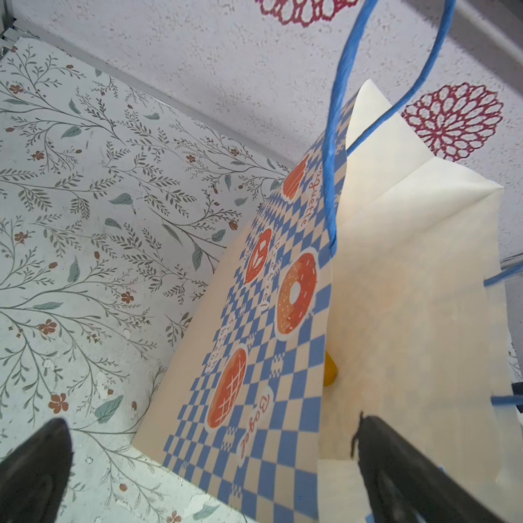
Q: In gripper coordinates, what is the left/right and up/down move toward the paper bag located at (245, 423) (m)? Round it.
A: right: 0.01, then down: 0.04
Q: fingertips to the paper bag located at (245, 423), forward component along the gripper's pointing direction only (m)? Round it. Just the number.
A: 0.03
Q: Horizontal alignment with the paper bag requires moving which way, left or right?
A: right
